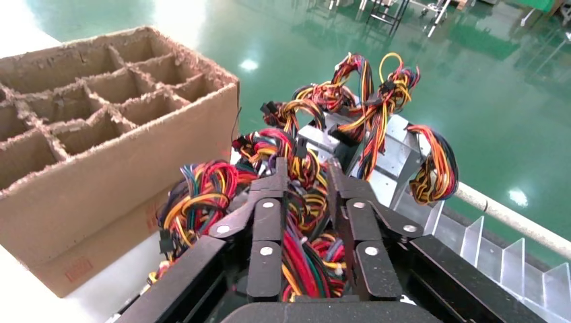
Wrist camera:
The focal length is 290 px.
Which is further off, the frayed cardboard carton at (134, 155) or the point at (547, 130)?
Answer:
the point at (547, 130)
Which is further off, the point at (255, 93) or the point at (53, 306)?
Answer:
the point at (255, 93)
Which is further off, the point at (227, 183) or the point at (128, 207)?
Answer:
the point at (128, 207)
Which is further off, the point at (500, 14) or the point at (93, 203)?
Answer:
the point at (500, 14)
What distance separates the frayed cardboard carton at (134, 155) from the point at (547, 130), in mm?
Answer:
3387 millimetres
